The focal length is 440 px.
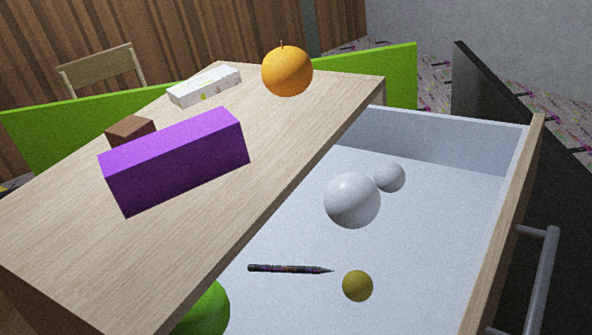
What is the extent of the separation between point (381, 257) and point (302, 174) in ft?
0.421

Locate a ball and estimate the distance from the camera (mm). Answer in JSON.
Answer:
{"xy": [389, 177], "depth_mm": 540}

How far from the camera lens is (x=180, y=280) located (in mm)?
358

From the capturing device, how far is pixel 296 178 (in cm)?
44.9

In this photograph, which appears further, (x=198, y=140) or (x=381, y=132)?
(x=381, y=132)

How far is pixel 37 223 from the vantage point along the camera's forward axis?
454mm

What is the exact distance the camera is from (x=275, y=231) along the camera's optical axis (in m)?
0.543

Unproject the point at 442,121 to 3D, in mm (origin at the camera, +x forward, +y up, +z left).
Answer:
(554, 58, -186)

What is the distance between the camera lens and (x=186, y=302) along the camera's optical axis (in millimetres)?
345

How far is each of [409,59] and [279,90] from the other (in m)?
0.666

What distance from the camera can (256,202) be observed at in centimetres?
42.2

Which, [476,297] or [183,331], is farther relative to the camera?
[183,331]

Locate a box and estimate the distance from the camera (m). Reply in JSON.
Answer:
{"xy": [203, 86], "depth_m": 0.623}

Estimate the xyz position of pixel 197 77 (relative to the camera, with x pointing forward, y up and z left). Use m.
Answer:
(0.652, 0.136, 0.148)

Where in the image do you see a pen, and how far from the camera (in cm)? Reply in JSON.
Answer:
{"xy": [287, 269], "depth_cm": 48.1}

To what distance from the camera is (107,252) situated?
1.313 ft

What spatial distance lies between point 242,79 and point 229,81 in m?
0.031

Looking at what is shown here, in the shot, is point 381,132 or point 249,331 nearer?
point 249,331

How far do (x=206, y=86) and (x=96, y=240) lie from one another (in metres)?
0.286

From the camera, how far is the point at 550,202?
724 millimetres
